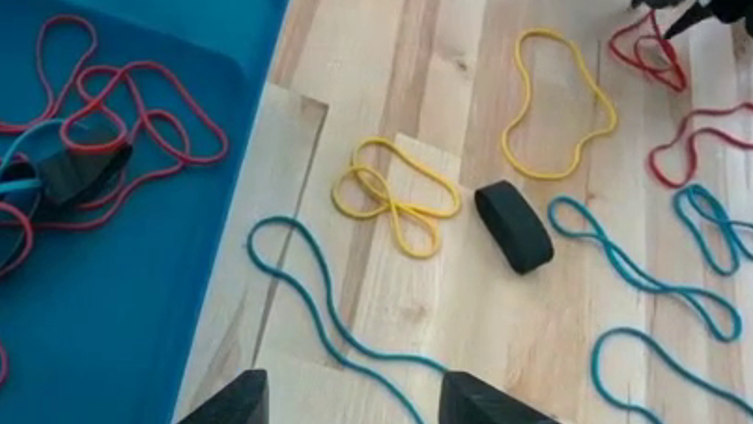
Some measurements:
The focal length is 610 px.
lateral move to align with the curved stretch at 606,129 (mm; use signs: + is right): 200
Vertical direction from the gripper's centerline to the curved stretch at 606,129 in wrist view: up
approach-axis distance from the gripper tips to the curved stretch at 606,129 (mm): 336
